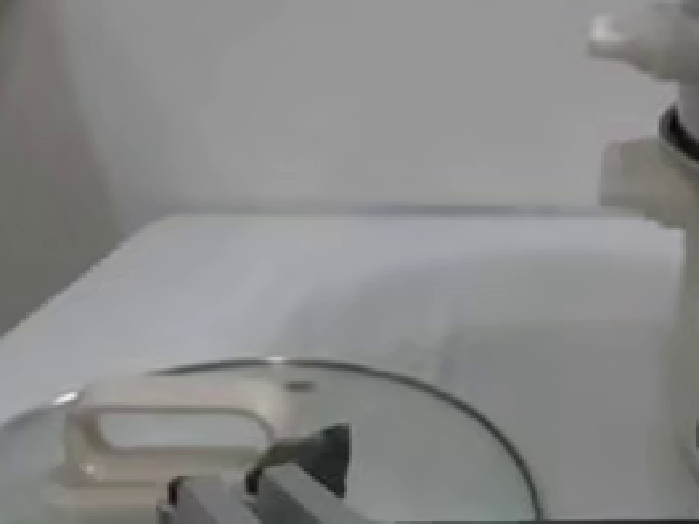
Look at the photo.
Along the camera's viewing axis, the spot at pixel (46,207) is 82 centimetres out.
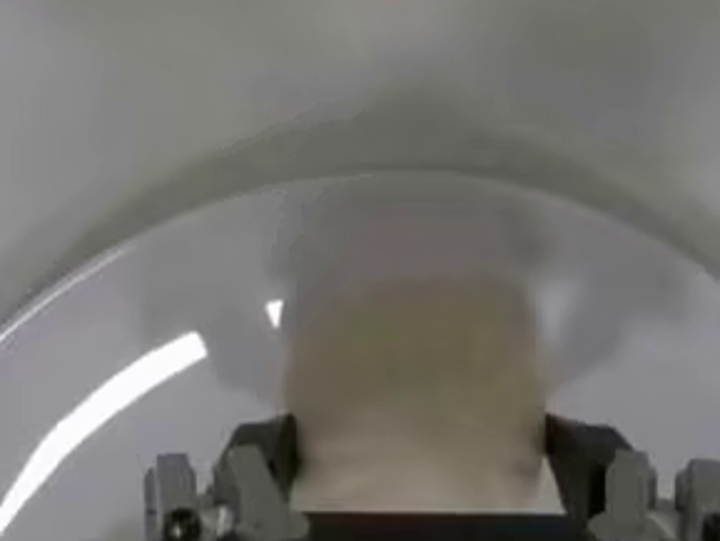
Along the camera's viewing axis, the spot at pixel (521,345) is 23 centimetres out.
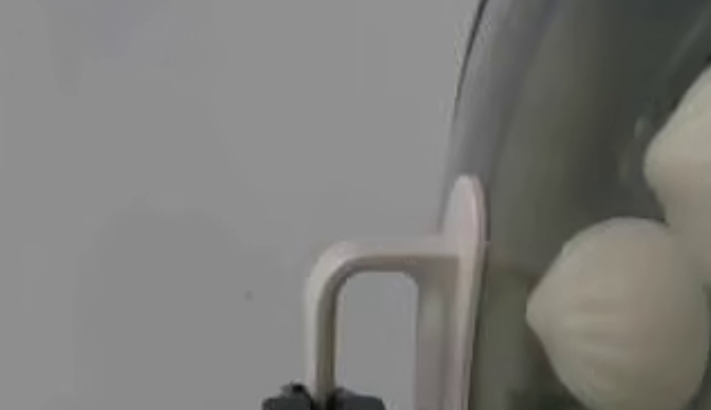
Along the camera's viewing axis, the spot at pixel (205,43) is 51 centimetres out.
